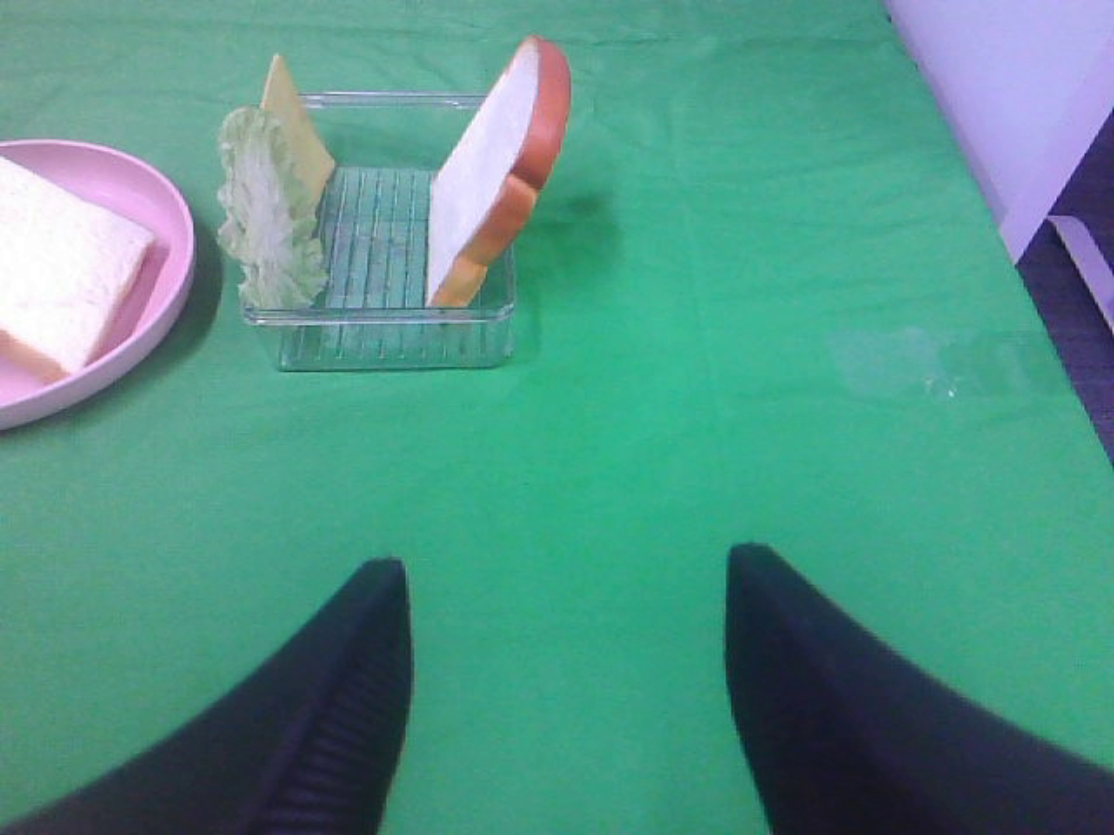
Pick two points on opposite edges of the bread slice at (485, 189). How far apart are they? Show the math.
Physical span ≈ 13.9 cm
Edges: (426, 282), (567, 64)
Apparent span = √((567 − 426)² + (282 − 64)²) = 260 px
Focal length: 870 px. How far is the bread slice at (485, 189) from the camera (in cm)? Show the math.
Depth = focal length × physical span / apparent span = 870 × 13.9 / 260 = 46.5 cm
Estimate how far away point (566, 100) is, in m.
0.42
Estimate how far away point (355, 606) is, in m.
0.10
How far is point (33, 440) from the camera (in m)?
0.42
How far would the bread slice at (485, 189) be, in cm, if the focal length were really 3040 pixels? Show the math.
Depth = focal length × physical span / apparent span = 3040 × 13.9 / 260 = 162.5 cm
